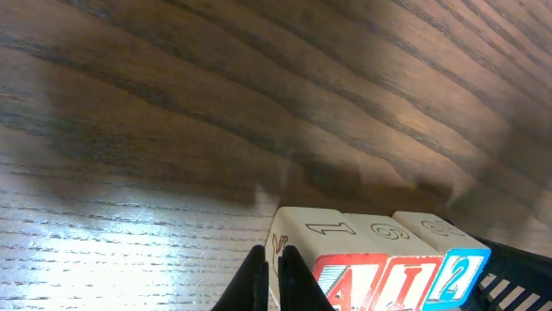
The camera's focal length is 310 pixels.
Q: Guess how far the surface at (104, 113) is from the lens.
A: about 8.1 centimeters
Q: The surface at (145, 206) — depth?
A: about 9.4 centimeters
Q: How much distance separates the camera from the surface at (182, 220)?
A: about 10.1 centimeters
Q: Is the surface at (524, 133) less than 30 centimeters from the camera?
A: yes
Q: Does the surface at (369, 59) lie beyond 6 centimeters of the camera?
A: yes
